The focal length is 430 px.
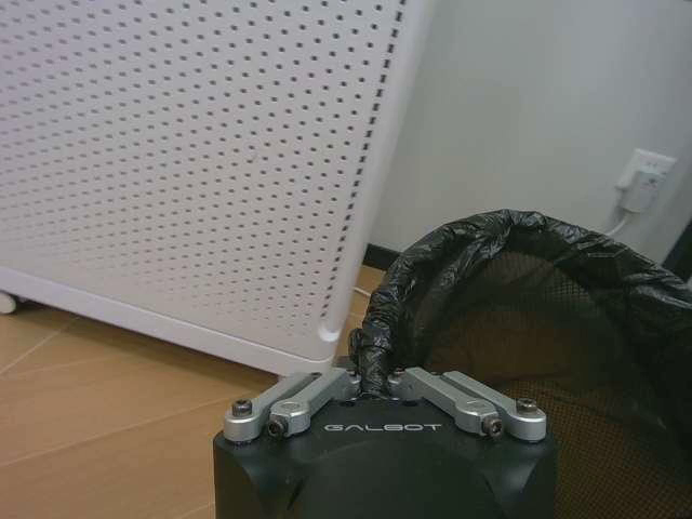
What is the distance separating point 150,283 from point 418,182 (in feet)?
2.075

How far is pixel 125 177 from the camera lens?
0.510m

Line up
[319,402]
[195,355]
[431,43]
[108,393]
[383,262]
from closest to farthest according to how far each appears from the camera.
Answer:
[319,402]
[108,393]
[195,355]
[431,43]
[383,262]

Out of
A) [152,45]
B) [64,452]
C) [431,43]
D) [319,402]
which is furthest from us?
[431,43]

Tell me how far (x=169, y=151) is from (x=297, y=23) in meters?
0.203

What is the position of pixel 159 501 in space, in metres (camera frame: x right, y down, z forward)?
(-0.212, 0.266, 0.477)

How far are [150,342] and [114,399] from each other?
0.126 metres

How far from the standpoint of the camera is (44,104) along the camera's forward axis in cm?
48.7

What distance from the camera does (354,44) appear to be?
0.409 meters

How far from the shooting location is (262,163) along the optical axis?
0.474m

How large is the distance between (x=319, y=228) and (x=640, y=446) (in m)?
0.357

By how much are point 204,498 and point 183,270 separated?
0.275 meters

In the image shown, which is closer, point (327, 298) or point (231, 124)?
point (231, 124)

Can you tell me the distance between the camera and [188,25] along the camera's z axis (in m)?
0.425

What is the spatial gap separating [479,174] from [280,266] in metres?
0.606

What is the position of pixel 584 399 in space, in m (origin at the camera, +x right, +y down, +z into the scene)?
(0.134, 0.076, 0.240)

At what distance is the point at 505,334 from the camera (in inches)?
10.07

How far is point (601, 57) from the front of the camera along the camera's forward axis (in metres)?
0.822

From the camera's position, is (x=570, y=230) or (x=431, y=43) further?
(x=431, y=43)

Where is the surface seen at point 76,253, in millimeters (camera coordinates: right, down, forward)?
(-367, -16, 574)

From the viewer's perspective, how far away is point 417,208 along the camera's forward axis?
1.012 m

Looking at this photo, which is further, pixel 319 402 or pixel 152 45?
pixel 152 45

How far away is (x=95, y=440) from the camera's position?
0.521m
